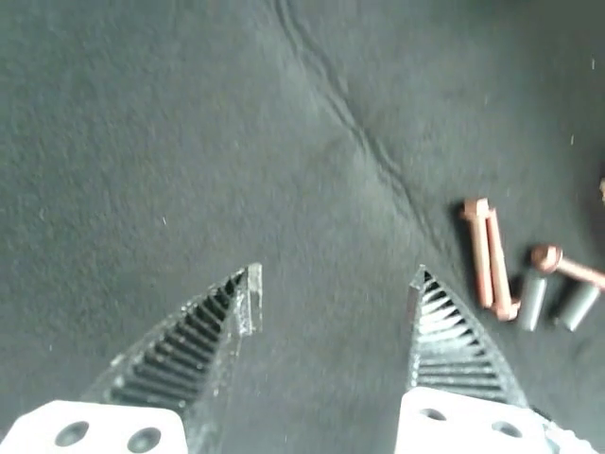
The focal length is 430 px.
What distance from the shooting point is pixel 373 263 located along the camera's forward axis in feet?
0.877

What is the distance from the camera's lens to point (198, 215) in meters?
0.244

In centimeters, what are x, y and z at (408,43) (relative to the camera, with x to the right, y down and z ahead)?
(6.9, -10.7, 26.0)

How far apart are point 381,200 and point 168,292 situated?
0.138 meters

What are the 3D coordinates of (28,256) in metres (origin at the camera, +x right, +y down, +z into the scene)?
(-0.141, 0.019, 0.230)

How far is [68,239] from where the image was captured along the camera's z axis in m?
0.233

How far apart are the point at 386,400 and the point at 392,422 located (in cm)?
1.6

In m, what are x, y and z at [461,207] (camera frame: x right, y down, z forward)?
(0.108, -0.008, 0.276)

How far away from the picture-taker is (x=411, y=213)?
270 millimetres

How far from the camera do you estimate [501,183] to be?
0.922 feet

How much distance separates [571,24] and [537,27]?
0.026 meters

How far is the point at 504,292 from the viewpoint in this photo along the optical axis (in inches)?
10.98

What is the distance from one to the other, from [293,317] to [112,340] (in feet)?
0.340

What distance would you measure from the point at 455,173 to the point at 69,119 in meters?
0.226

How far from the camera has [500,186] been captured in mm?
281

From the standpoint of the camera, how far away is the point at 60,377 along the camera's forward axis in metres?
0.240

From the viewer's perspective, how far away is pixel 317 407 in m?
0.269

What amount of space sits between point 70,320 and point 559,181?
31.6 centimetres
